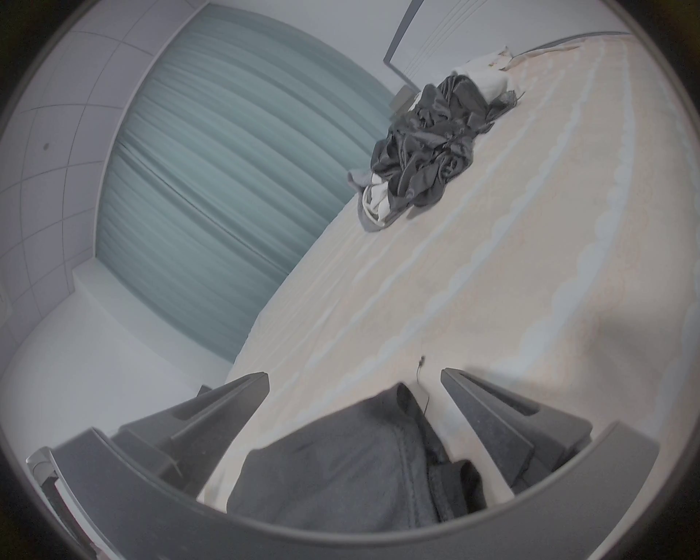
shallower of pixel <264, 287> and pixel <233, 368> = pixel <233, 368>
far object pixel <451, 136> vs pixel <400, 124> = pixel <400, 124>
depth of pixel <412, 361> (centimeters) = 13
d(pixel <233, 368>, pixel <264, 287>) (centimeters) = 89
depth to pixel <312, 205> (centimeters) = 141
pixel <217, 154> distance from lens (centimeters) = 113
